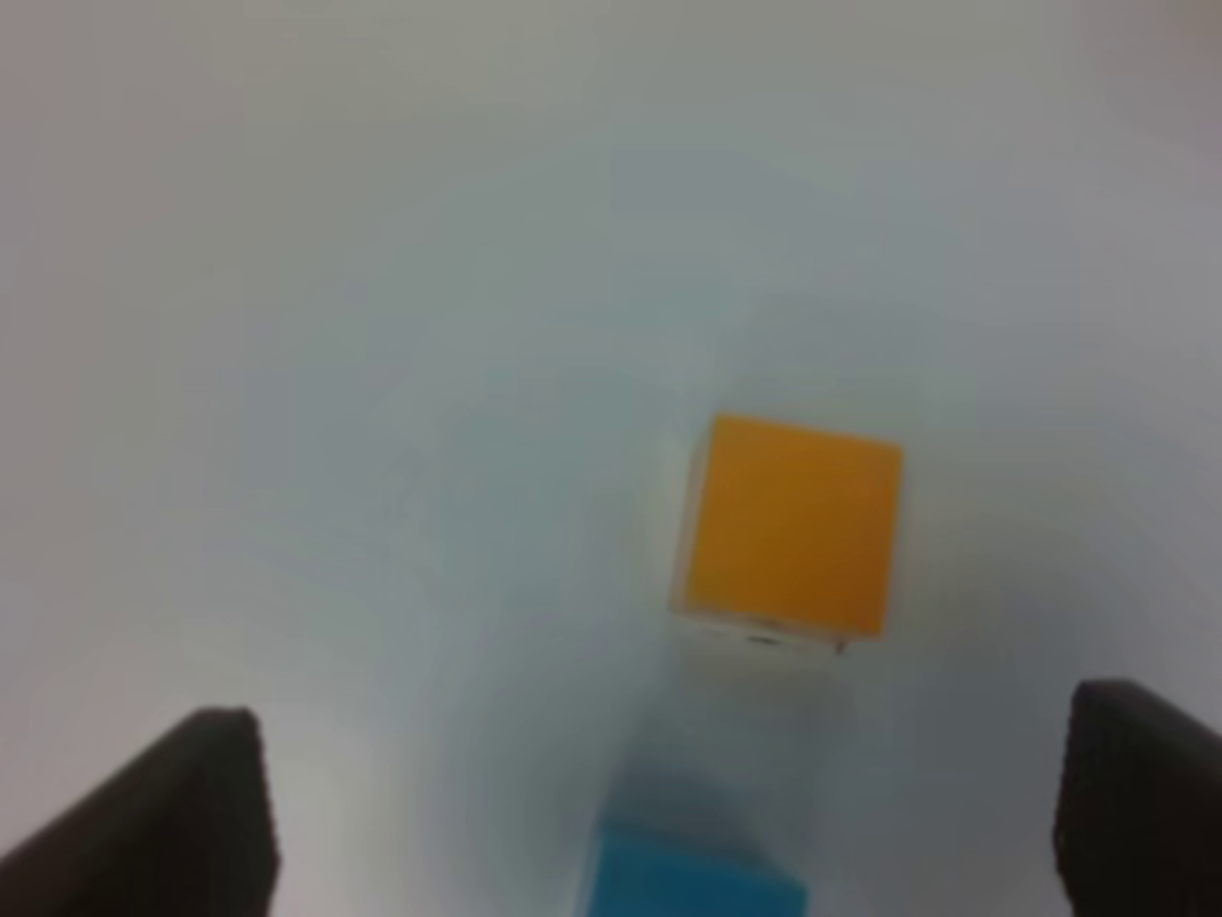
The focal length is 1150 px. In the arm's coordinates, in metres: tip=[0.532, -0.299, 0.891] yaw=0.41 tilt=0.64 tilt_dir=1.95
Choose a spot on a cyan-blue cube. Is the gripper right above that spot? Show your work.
Cyan-blue cube: at (690, 883)
Where the gripper would land: (615, 757)
Error right in the image ≈ 0.013 m
Error up in the image ≈ -0.023 m
Image right, in the arm's axes = (cos(yaw), sin(yaw)) = (cos(0.41), sin(0.41)) = (0.917, 0.399)
Image up, in the arm's axes = (-sin(yaw), cos(yaw)) = (-0.399, 0.917)
Move = error right × image right + error up × image up = 0.013 × (0.917, 0.399) + (-0.023) × (-0.399, 0.917) = (0.021, -0.016) m
New position = tip + move = (0.532, -0.299) + (0.021, -0.016) = (0.553, -0.315) m
Length of the move = √(0.021² + (-0.016)²) = 0.026 m
Lined up (within 0.02 m)? 0.026 ≥ 0.02, so no
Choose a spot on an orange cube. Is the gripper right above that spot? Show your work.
Orange cube: at (795, 526)
Where the gripper would land: (615, 757)
Error right in the image ≈ 0.036 m
Error up in the image ≈ 0.045 m
Image right, in the arm's axes = (cos(yaw), sin(yaw)) = (cos(0.41), sin(0.41)) = (0.917, 0.399)
Image up, in the arm's axes = (-sin(yaw), cos(yaw)) = (-0.399, 0.917)
Move = error right × image right + error up × image up = 0.036 × (0.917, 0.399) + 0.045 × (-0.399, 0.917) = (0.015, 0.056) m
New position = tip + move = (0.532, -0.299) + (0.015, 0.056) = (0.547, -0.243) m
Length of the move = √(0.015² + 0.056²) = 0.058 m
Lined up (within 0.02 m)? 0.058 ≥ 0.02, so no
